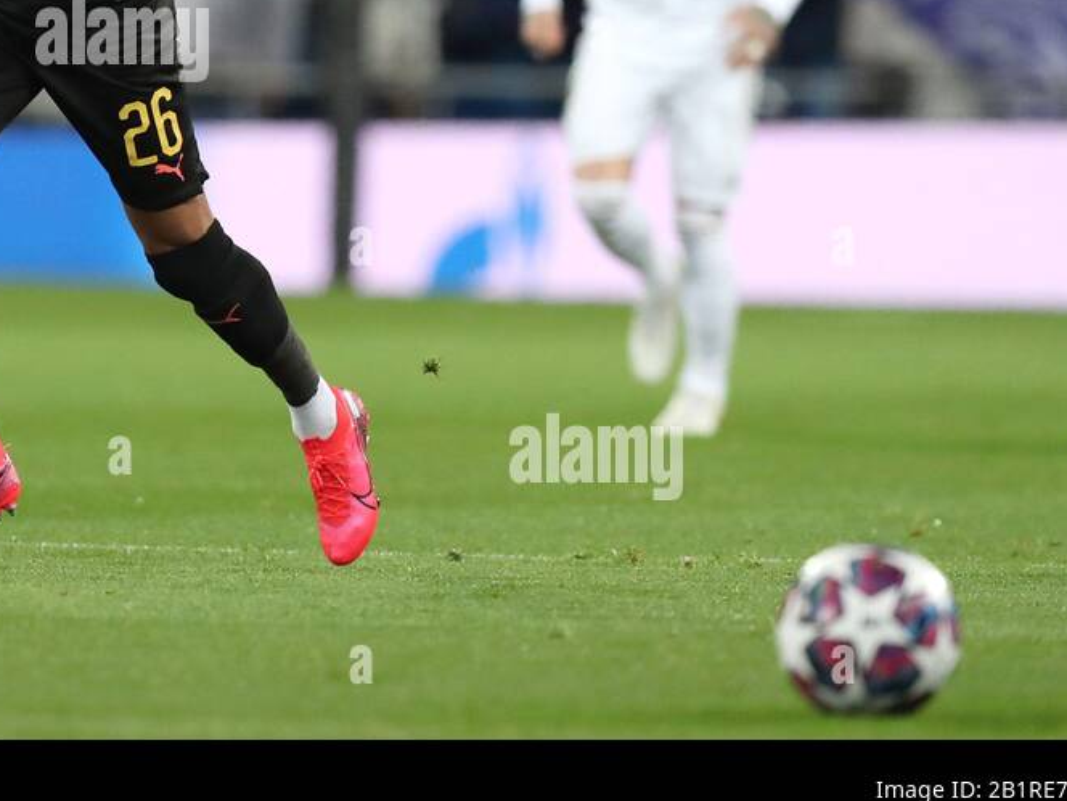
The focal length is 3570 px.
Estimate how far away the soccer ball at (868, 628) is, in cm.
625.4
